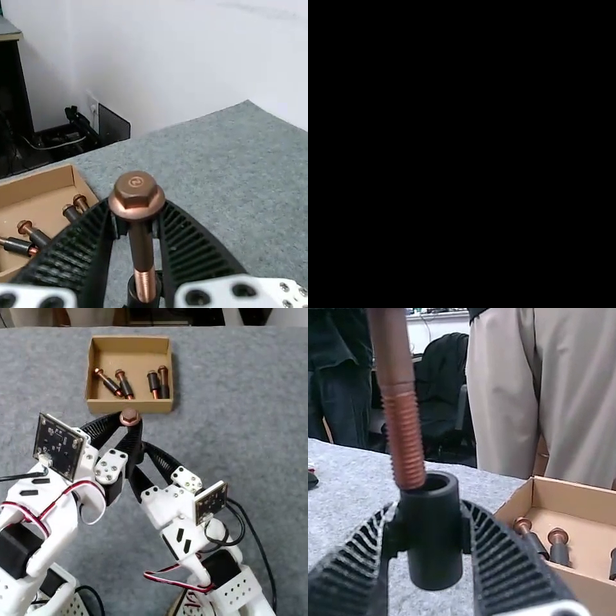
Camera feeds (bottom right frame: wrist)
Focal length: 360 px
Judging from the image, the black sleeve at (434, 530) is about 0.042 meters long.
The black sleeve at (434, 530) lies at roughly 0.121 meters from the camera.
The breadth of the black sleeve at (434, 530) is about 0.024 meters.
